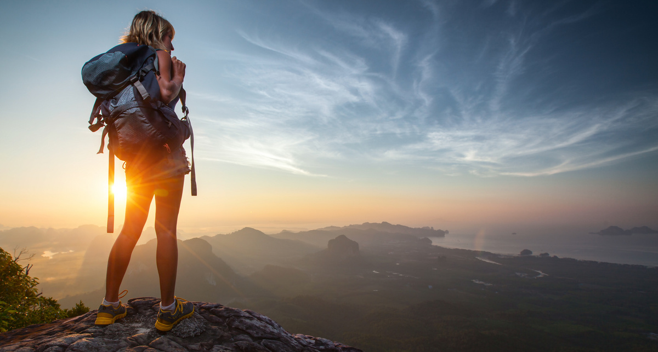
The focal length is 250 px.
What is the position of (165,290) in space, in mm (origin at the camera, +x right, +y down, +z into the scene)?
(-2082, 1458, 3172)

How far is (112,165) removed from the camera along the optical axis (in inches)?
128

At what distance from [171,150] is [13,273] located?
701cm

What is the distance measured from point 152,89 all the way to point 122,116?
0.46m

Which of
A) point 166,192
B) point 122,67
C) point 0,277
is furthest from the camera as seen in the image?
point 0,277

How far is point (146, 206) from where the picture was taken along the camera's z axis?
3.24 m

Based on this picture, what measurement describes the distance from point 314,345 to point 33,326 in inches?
176

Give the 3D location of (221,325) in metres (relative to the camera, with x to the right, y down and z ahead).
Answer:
(-1.72, 2.39, 3.99)

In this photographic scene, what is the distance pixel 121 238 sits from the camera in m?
3.12

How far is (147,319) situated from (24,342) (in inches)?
46.0

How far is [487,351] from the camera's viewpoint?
65000 millimetres

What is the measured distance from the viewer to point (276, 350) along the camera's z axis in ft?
12.4

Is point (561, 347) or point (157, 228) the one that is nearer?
point (157, 228)

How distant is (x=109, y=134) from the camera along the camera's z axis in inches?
121

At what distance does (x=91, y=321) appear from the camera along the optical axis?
3488 mm

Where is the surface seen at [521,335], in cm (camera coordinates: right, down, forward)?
(5798, 4816, 7500)

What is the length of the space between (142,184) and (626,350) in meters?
122

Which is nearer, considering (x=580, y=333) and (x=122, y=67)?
(x=122, y=67)

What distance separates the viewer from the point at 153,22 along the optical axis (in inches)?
119

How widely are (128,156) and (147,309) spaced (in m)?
2.58

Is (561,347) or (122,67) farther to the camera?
(561,347)

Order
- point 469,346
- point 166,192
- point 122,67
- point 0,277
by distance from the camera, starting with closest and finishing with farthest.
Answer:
point 122,67
point 166,192
point 0,277
point 469,346

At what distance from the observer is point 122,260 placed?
3.07m
